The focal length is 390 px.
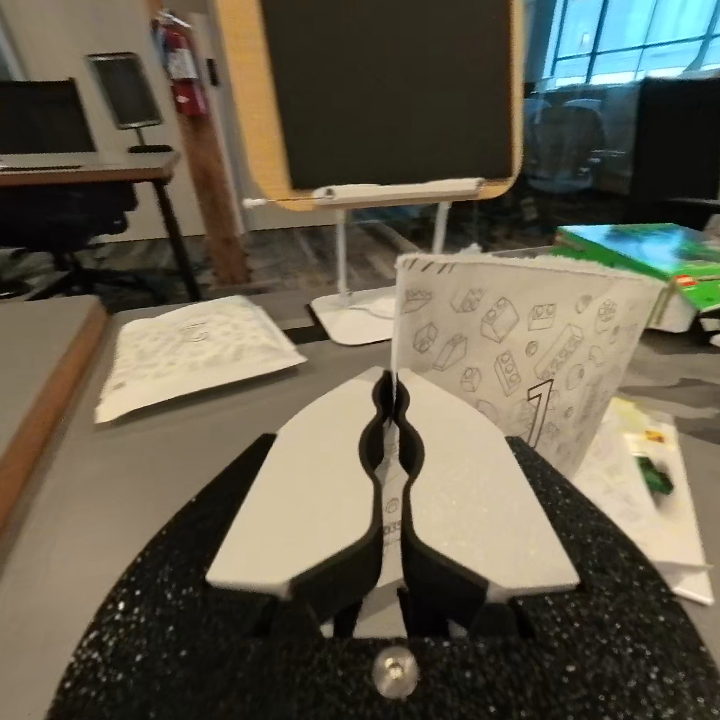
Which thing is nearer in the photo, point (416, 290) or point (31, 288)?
point (416, 290)

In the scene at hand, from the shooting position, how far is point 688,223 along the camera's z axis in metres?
1.25

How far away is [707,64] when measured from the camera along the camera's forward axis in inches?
150.14

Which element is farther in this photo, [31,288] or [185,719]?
[31,288]

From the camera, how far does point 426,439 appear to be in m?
0.09

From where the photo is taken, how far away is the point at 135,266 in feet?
9.97

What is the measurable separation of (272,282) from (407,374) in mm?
2645

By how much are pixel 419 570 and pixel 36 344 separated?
1.812ft

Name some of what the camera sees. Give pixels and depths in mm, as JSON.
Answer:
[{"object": "white paper bag", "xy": [505, 342], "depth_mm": 136}, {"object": "green set box", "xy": [657, 261], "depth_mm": 503}]

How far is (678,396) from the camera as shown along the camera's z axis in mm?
384

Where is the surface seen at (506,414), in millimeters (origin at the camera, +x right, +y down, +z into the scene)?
(58, 22, 148)

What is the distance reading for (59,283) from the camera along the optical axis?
7.342ft

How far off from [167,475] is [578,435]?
0.31 m

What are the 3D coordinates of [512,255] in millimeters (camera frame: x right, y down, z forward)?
(362, -237, 919)

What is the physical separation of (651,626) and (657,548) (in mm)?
257

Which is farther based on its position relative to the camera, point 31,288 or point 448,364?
point 31,288

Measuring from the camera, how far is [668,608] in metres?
0.05

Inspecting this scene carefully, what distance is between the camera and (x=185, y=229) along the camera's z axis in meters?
3.69
